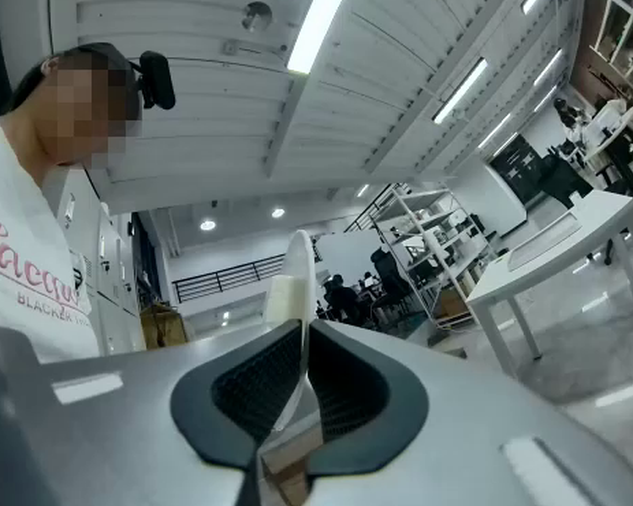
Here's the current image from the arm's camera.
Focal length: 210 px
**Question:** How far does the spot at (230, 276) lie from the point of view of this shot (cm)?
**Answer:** It's roughly 575.9 cm from the lens.

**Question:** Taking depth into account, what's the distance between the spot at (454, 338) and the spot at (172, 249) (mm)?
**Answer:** It comes to 6388 mm.

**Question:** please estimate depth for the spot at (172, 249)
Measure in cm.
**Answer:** The depth is 513.9 cm.

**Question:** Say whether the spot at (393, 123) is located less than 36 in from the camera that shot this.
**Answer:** Nope

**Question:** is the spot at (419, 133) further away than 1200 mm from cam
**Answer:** Yep

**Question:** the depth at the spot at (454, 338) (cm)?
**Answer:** About 163.6 cm.

